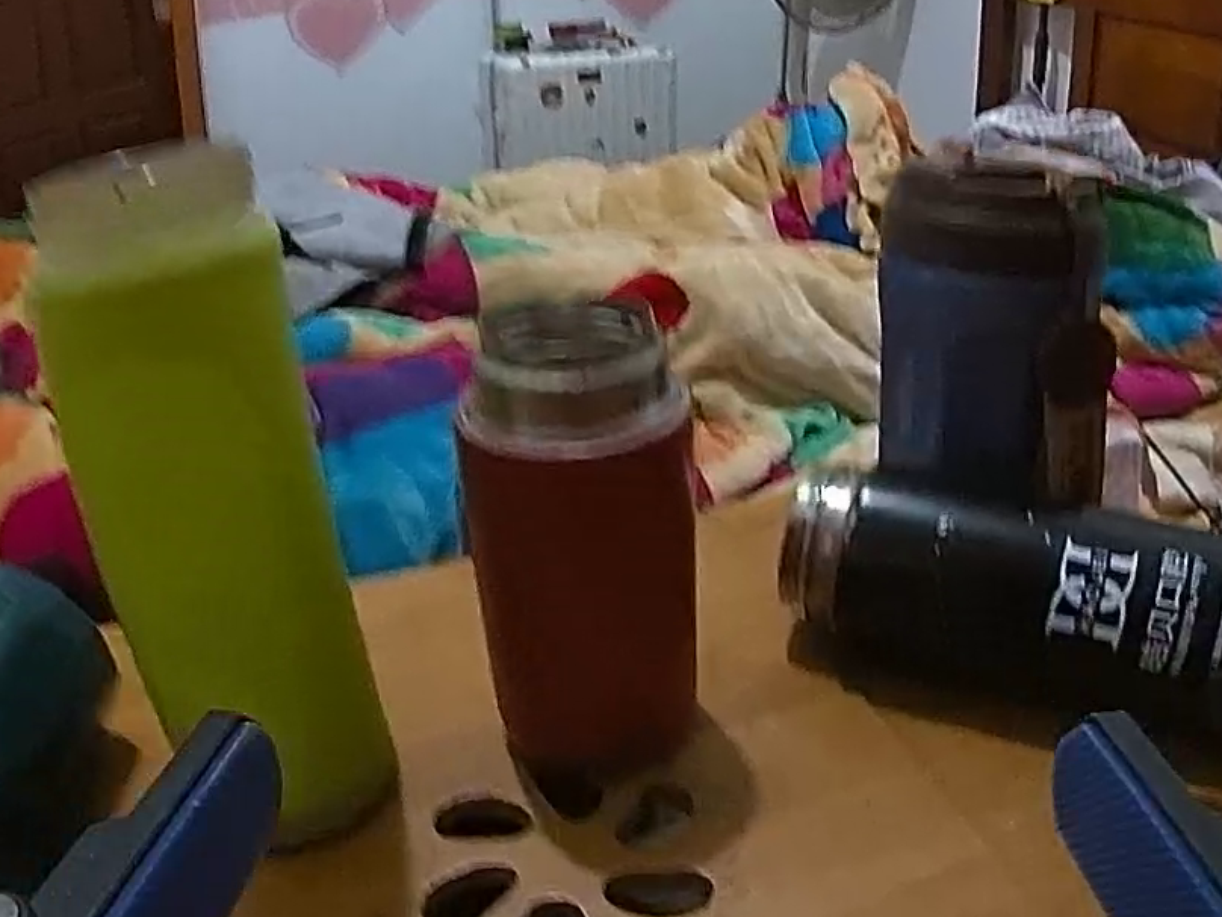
- Would the red cup at <586, 554> go between two walls 10 cm apart?
- Yes.
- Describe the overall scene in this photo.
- Several bottles and flasks sit on a light brown table, with two blue gripper fingers reaching in from the bottom corners. Behind the table is a bed covered in rumpled, colorful bedding. A silvery case and a fan stand near the far wall, which has pink heart decorations.
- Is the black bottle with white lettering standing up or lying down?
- Lying on its side
- distance from camera to the tall green bottle at <215, 509>?
- Approx. 18.6 cm.
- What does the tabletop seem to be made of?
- Wood or a wood-look board
- What's the length of the vector from the tall green bottle at <215, 509> to the red cup at <586, 554>?
- Approx. 8.7 cm.
